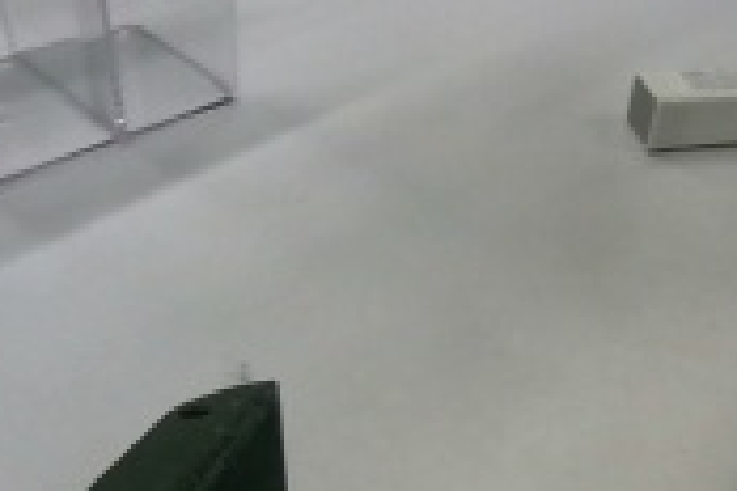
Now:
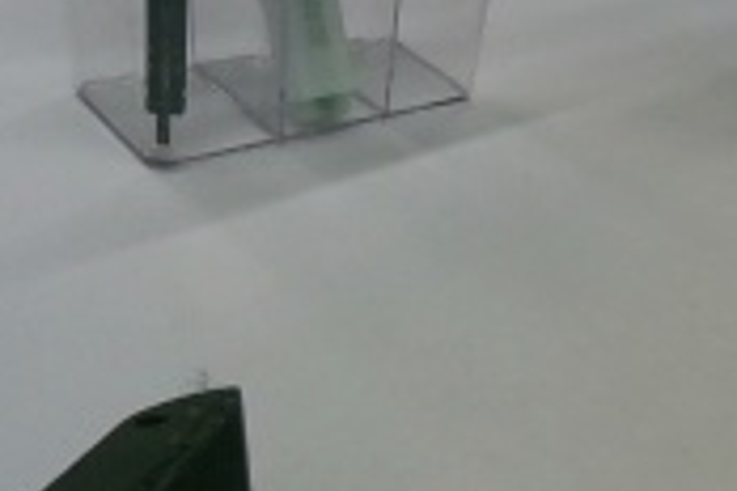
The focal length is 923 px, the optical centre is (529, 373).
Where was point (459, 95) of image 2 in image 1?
[222, 96]
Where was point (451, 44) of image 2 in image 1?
[197, 32]
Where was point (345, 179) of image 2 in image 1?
[70, 232]
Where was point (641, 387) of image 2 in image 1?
[442, 477]
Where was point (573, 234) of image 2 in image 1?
[363, 270]
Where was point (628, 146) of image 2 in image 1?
[435, 138]
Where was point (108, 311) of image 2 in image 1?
out of view
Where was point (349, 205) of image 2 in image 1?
[73, 268]
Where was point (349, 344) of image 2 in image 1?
[58, 478]
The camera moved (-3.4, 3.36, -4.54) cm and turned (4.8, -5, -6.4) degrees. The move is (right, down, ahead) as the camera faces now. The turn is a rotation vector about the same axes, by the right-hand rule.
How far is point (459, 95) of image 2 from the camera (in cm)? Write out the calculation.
Same point in image 1: (222, 96)
Lens distortion: small
Corrected for the turn = (222, 96) rotated by (-4.8, 5, 6.4) degrees = (342, 157)
Parallax in x = 342 - 459 = -117 px
Pixels from centre = 342 - 529 = -187 px
Depth = (focal length × move right - pixels from centre × move ahead) / parallax = (923 × (-3.4) - (-187) × (-4.54)) / (-117) = (-3138.2 - 848.98) / (-117) = -3987.18 / (-117) = 34.1 cm
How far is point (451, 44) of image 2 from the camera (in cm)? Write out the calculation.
Same point in image 1: (197, 32)
Lens distortion: small
Corrected for the turn = (197, 32) rotated by (-4.8, 5, 6.4) degrees = (326, 96)
Parallax in x = 326 - 451 = -125 px
Pixels from centre = 326 - 529 = -203 px
Depth = (focal length × move right - pixels from centre × move ahead) / parallax = (923 × (-3.4) - (-203) × (-4.54)) / (-125) = (-3138.2 - 921.62) / (-125) = -4059.82 / (-125) = 32.5 cm
